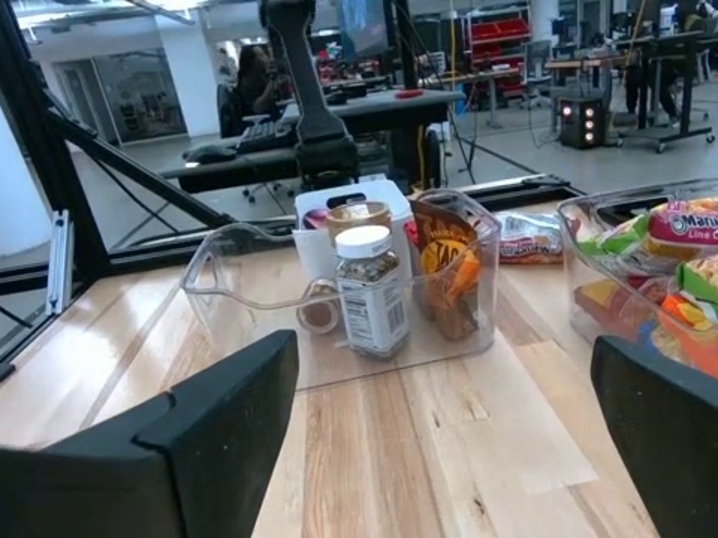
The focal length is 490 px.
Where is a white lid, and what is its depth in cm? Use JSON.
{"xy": [364, 241], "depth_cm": 38.5}
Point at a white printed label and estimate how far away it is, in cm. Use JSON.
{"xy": [374, 308], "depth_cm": 38.4}
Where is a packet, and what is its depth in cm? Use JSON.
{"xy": [690, 229], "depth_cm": 33.5}
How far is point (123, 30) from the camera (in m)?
4.567
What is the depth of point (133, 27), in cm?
458.2
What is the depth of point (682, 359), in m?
0.299
